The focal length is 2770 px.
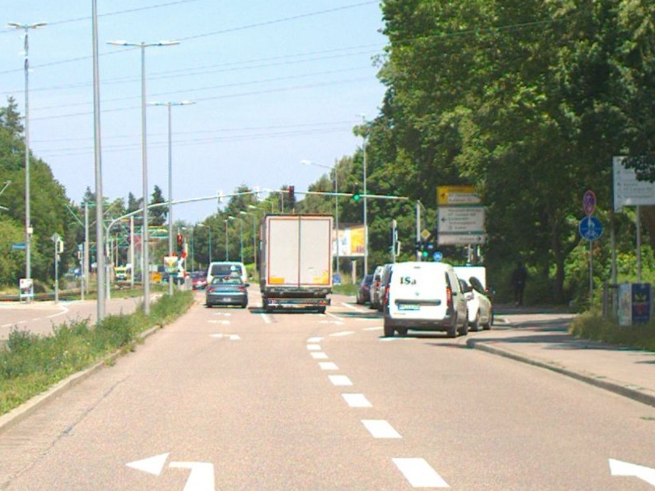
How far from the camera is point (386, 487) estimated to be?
19687 millimetres

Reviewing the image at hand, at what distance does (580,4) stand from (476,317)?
44.6 feet

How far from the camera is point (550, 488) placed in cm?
2000

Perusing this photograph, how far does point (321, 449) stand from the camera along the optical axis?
23934mm

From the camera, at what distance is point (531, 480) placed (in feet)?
67.9

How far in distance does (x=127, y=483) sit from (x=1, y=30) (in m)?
13.5

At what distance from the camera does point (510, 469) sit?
21.6 m

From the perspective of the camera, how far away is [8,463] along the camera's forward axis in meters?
21.4

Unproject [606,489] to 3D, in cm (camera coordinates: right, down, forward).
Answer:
(200, 174, 1990)

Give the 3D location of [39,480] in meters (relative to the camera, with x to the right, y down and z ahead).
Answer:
(-2.08, 1.68, 19.89)

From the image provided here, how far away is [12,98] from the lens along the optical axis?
32362mm

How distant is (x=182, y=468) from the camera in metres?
21.1

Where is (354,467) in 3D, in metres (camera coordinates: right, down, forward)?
(0.22, 1.72, 21.65)

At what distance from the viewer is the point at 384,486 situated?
1995 centimetres
